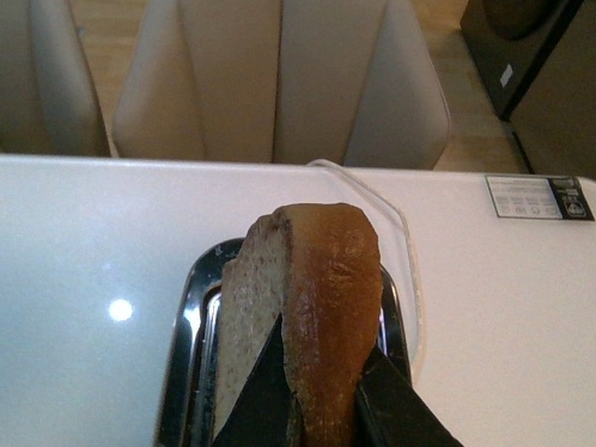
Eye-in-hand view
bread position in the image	[305, 306]
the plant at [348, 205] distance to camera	No plant visible
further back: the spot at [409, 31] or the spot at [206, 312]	The spot at [409, 31]
